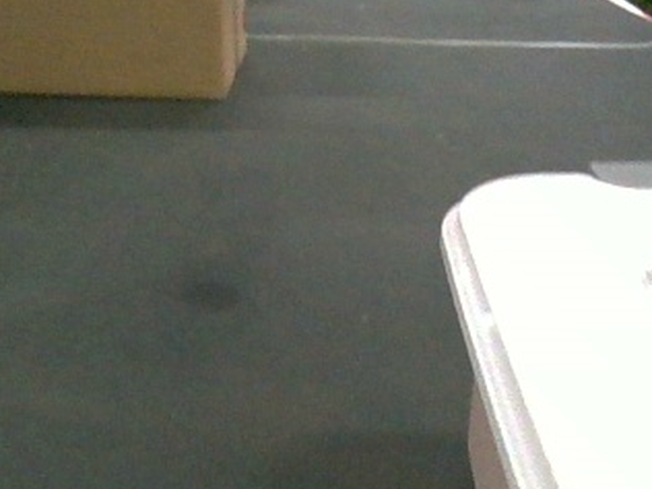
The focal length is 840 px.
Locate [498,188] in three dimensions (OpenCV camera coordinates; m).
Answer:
(0.089, -0.028, 0.444)

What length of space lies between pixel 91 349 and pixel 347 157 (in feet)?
1.456

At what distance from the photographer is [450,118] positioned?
1.085m

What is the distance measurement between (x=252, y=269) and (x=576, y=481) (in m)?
0.485

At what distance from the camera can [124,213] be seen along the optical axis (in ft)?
2.619

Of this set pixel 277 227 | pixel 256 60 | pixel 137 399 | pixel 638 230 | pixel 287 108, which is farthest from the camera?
pixel 256 60

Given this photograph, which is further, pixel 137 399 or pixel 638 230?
pixel 137 399

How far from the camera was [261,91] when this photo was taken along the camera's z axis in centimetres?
116.1

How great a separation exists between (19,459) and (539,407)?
0.331 metres

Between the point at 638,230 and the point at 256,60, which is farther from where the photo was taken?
the point at 256,60

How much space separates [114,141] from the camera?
974 mm

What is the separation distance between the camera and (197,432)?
505mm

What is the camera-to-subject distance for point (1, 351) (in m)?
0.582

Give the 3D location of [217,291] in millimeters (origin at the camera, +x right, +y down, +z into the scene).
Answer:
(-87, 39, 666)

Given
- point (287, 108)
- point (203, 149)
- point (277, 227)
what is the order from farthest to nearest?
point (287, 108)
point (203, 149)
point (277, 227)

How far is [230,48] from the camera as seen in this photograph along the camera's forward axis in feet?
3.727

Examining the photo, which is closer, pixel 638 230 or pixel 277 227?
pixel 638 230

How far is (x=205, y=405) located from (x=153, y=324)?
0.366 ft

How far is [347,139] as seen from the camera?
100.7 centimetres

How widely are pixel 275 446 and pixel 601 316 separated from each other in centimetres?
23.4

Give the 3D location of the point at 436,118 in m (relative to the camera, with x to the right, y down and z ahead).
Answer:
(0.138, -0.156, 1.083)

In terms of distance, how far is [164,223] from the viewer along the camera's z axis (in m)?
0.782

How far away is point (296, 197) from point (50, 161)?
27.8 cm
